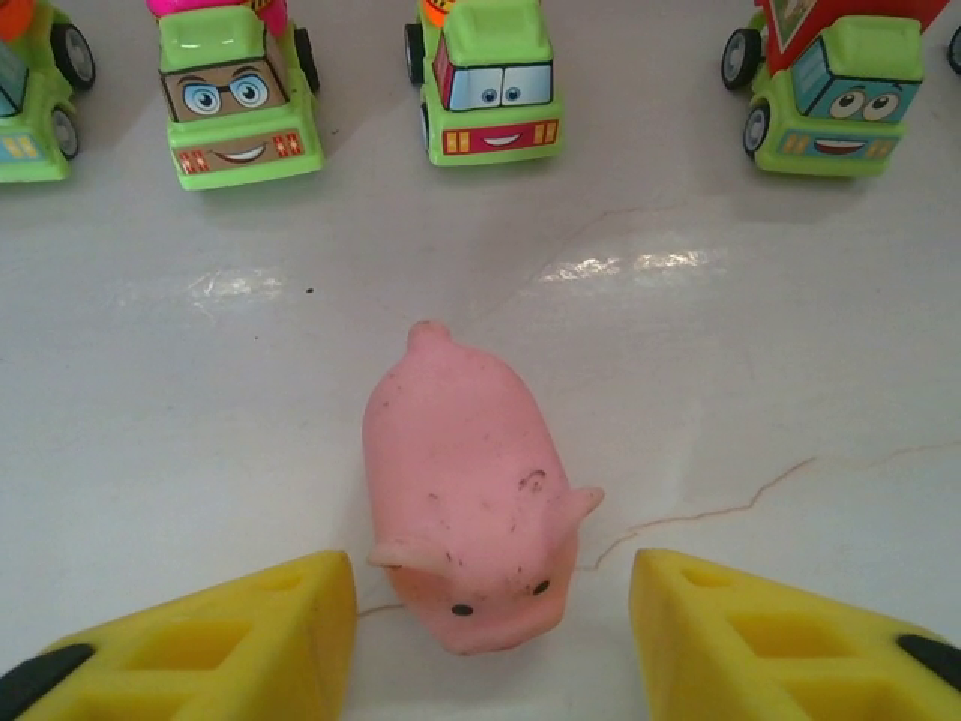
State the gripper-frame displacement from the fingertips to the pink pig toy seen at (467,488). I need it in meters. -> Left: 0.003 metres, up: 0.020 metres, back: 0.003 metres.
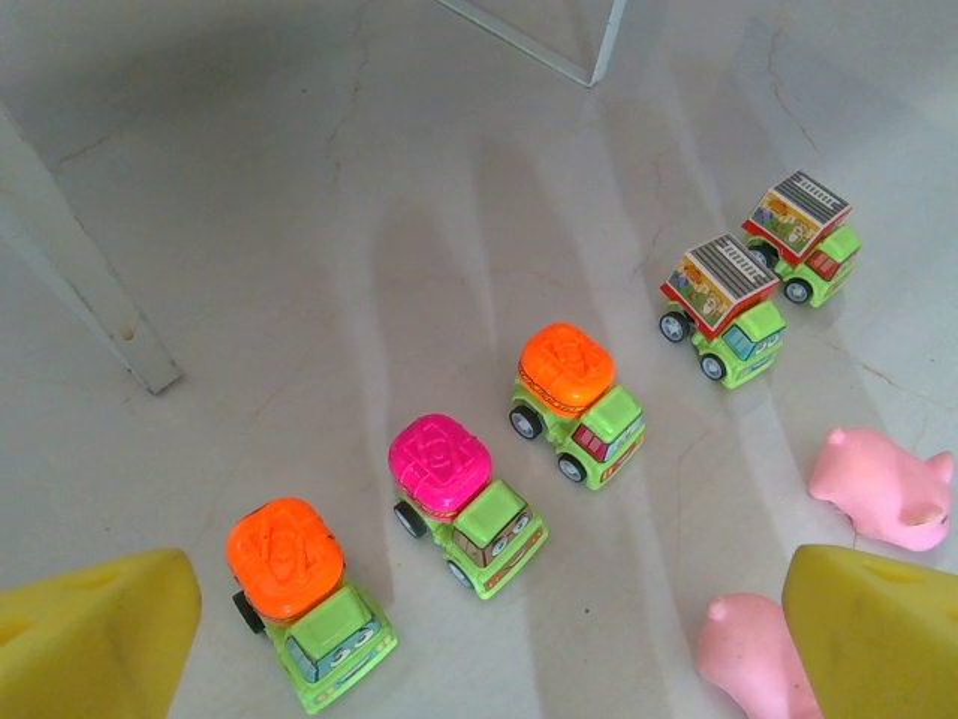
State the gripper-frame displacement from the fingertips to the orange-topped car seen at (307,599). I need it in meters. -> Left: 0.045 metres, down: 0.045 metres, forward: 0.036 metres.
